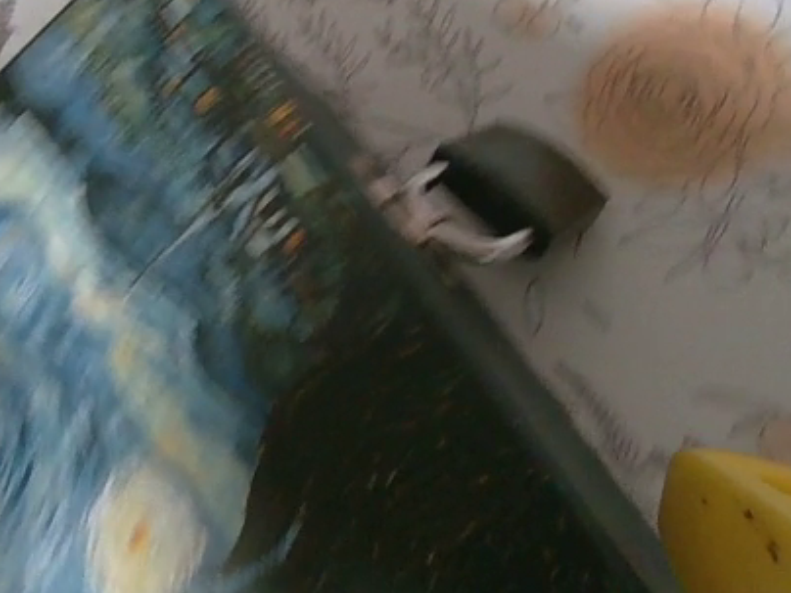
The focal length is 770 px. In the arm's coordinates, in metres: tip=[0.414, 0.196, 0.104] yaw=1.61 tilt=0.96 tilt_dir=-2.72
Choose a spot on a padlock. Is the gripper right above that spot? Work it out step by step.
Padlock: pixel (511, 192)
Spot straight below the gripper: (358, 497)
Gap right in the image ≈ 0.016 m
Gap up in the image ≈ 0.062 m
Image right, in the arm's axes = (cos(yaw), sin(yaw)) = (cos(1.61), sin(1.61)) = (-0.039, 0.999)
Image up, in the arm's axes = (-sin(yaw), cos(yaw)) = (-0.999, -0.039)
Move = gap right × image right + gap up × image up = 0.016 × (-0.039, 0.999) + 0.062 × (-0.999, -0.039) = (-0.063, 0.014) m
Goal = tip + move = (0.414, 0.196) + (-0.063, 0.014) = (0.351, 0.210) m
Length of the move = √((-0.063)² + 0.014²) = 0.065 m
Lined up (within 0.02 m)? 0.065 ≥ 0.02, so no
